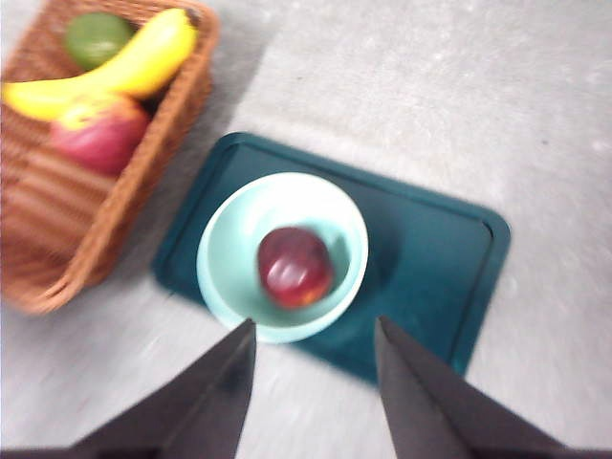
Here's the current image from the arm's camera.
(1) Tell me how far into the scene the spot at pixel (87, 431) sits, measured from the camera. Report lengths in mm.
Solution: 347 mm.
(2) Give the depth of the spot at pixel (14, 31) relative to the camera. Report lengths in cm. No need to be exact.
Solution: 51 cm.
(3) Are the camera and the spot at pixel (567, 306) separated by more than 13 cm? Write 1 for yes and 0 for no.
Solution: 1
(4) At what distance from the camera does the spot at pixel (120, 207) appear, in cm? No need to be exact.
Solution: 34 cm.
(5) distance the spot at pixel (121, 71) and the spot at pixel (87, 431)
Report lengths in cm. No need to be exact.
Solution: 30 cm.
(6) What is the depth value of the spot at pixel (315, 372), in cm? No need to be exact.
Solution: 33 cm.
